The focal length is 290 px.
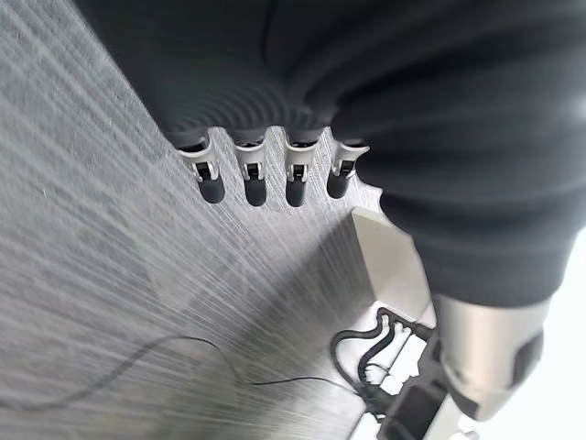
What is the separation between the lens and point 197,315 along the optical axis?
2.041 feet

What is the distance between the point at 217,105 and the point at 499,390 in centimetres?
11.0

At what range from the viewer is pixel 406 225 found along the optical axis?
0.246 ft

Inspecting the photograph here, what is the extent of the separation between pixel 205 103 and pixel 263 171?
109 mm

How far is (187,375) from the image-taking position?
2.163ft

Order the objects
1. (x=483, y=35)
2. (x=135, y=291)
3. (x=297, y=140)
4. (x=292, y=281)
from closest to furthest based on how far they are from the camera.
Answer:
(x=483, y=35)
(x=297, y=140)
(x=135, y=291)
(x=292, y=281)

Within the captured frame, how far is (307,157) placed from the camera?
172 mm

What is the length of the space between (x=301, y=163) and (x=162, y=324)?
526 millimetres

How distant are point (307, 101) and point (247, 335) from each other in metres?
0.766

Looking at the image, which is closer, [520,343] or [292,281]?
[520,343]

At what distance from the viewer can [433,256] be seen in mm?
72

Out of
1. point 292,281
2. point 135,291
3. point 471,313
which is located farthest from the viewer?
point 292,281

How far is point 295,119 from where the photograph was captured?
87mm

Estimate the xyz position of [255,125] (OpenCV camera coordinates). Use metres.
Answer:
(-0.014, -0.037, 0.096)

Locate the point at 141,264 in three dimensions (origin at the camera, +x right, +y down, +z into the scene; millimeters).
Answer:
(-278, 52, 508)

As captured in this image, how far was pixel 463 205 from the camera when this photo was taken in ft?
0.188

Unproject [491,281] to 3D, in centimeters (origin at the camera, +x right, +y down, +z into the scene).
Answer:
(4.3, 1.0, 6.3)

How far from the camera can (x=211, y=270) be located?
61.1 cm

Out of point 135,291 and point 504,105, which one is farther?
point 135,291

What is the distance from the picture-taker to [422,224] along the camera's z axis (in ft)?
0.228

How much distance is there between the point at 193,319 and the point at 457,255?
2.092 ft

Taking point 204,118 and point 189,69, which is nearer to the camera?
point 189,69
